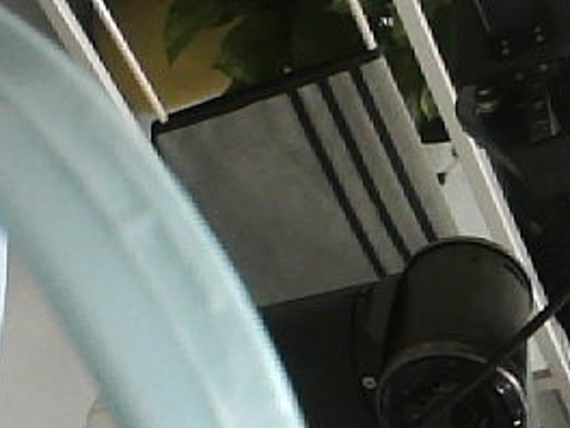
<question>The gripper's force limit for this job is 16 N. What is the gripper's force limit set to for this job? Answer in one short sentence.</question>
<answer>The gripper's force limit is 16 N.</answer>
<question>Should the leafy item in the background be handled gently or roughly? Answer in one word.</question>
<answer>Gently</answer>
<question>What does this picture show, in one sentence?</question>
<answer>A tilted close-up shows a pale blue curved band in front of a grey bag-like item with dark stripes, a black cylindrical object, white bars and some green leaves.</answer>
<question>What's the distance to the pale blue basket handle at pixel 113,273 from the camera position in cm?</question>
<answer>7.6 cm or so.</answer>
